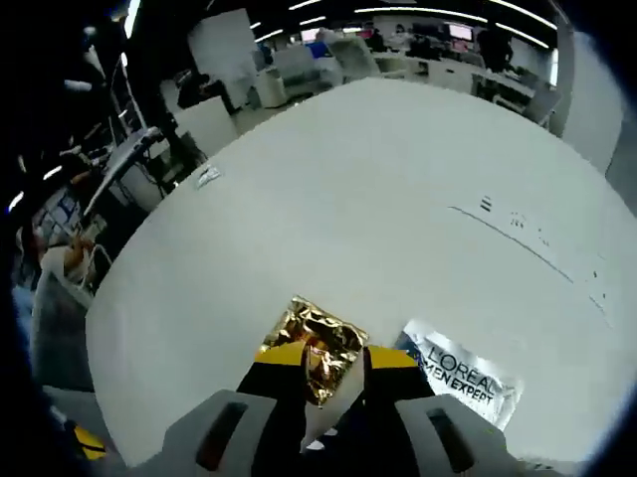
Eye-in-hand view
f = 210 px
Is the silver sachet at (460, 374) out past 8 cm from the camera? (yes/no)

Yes.

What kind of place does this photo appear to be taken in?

It appears to be an indoor office or workspace with desks, chairs and ceiling lights.

Say the depth of point (156, 272). [cm]

Depth: 20.8 cm.

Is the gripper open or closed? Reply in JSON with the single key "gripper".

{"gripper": "open"}

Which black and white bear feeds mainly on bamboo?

The giant panda

Range to the white worktop at (398, 180) in cm?

The camera is 22.7 cm from the white worktop at (398, 180).

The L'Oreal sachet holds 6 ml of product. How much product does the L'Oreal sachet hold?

6 ml

What's the range from the camera to point (227, 199) in cm?

It's 26.1 cm away.

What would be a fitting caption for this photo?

A gripper reaches towards small shiny packets on a table in an office.

